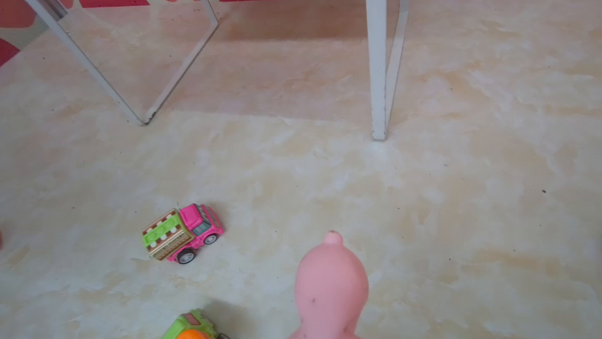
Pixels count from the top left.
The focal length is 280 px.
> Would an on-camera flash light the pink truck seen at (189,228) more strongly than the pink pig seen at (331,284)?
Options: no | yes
no
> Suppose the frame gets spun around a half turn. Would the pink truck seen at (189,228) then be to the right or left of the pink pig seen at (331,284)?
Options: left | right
right
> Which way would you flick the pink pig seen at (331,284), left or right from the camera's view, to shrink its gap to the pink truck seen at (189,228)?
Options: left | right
left
